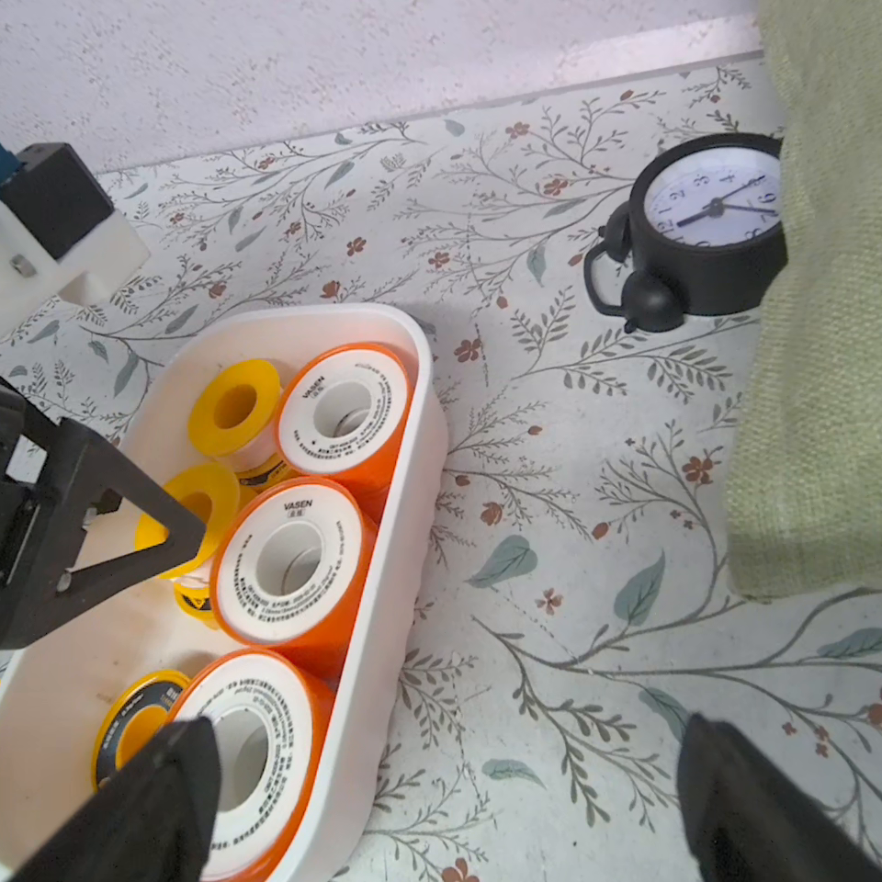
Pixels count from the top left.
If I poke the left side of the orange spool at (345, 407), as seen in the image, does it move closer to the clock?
yes
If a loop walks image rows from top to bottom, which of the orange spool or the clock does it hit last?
the orange spool
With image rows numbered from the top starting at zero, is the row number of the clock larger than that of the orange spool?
no
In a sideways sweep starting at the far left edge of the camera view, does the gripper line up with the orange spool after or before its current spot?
before
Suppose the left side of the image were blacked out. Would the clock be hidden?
no
